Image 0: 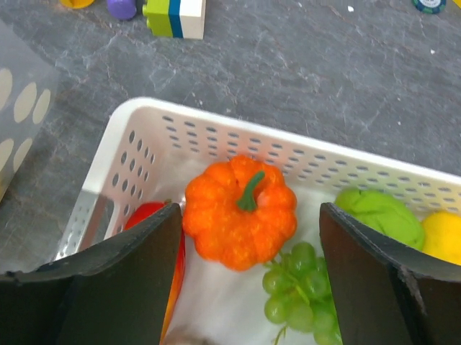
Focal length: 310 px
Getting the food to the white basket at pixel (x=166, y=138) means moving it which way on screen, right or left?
left
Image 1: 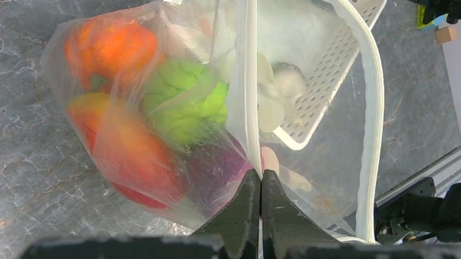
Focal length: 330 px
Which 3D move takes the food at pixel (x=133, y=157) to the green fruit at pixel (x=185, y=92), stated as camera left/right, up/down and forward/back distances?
right by 38 millimeters, up by 49 millimeters, forward by 2 millimeters
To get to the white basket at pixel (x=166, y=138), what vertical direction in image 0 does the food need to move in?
up
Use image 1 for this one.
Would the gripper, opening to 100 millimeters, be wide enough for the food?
yes
